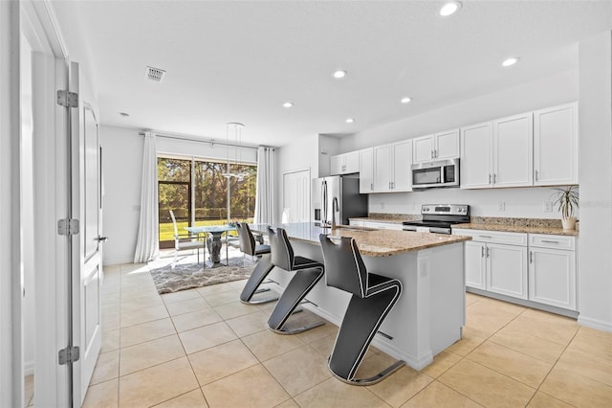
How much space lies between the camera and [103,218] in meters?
5.21

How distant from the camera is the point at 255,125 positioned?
5293mm

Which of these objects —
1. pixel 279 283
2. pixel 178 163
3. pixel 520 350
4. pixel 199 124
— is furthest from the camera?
pixel 178 163

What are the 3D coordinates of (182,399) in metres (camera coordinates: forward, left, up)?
(1.69, 0.76, -1.21)

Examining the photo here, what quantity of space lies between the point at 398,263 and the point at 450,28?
204 cm

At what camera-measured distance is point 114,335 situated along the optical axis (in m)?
2.51

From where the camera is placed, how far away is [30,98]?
1495 mm

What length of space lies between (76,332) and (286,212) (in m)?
4.62

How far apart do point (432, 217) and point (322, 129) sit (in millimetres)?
2713

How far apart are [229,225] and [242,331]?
2846 millimetres

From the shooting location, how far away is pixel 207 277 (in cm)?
433

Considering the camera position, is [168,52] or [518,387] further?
[168,52]

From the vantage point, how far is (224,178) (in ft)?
22.0

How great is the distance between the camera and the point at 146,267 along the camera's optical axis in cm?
502

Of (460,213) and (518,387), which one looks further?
(460,213)

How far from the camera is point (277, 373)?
1.95 metres

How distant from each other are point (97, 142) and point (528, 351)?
3.88m

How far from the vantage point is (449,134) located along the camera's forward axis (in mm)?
4008

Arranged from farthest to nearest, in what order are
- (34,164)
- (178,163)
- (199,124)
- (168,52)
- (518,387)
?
(178,163) → (199,124) → (168,52) → (518,387) → (34,164)

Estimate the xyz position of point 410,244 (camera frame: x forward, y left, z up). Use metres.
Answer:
(2.00, -0.76, -0.30)

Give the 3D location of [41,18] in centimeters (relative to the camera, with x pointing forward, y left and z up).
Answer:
(129, 124, 87)

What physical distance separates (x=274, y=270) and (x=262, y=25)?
110 inches

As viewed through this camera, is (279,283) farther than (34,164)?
Yes
